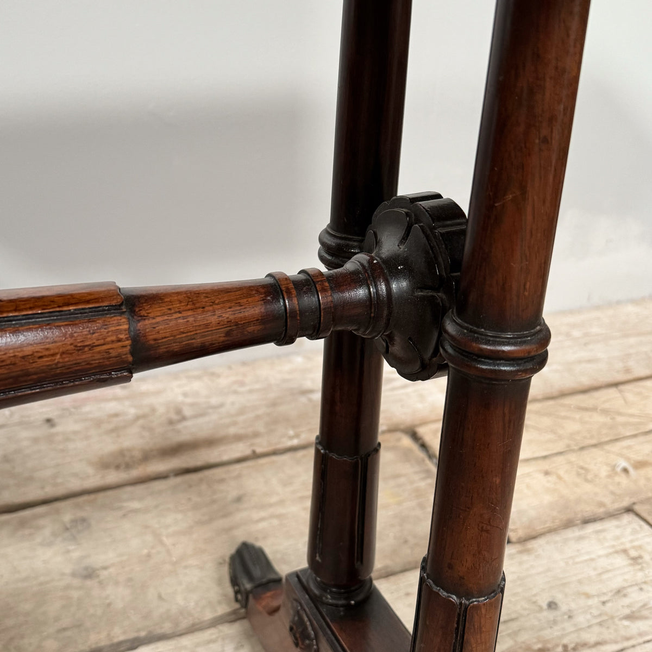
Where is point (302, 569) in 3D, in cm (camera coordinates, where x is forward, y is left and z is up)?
(80, 2, -25)

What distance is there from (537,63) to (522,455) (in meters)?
0.77

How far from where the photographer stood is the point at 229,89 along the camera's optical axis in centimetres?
119

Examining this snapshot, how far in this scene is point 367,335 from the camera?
57 cm

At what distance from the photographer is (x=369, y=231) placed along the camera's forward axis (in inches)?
24.0

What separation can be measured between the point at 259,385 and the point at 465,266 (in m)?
0.82

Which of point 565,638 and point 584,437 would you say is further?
point 584,437

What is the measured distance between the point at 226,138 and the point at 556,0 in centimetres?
86

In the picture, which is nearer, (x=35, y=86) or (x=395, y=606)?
(x=395, y=606)

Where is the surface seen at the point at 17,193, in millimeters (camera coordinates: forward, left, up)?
(1129, 439, 189)

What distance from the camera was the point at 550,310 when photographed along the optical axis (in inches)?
63.7

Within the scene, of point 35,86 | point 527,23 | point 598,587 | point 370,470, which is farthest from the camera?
point 35,86

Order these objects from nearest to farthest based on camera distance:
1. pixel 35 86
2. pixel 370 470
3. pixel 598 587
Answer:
pixel 370 470 < pixel 598 587 < pixel 35 86

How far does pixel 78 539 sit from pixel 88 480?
0.11 meters

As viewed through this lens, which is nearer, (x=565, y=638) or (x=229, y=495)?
(x=565, y=638)

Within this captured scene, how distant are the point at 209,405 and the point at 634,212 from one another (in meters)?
0.99

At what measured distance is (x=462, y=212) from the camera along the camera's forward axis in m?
0.56

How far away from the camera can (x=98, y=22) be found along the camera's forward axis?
108cm

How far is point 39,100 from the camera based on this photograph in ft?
3.58

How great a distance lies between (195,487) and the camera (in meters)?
1.02

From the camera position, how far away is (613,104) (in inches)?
59.5

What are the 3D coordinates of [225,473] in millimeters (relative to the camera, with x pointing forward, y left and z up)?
(1046, 133, -194)

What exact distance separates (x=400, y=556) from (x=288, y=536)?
135mm
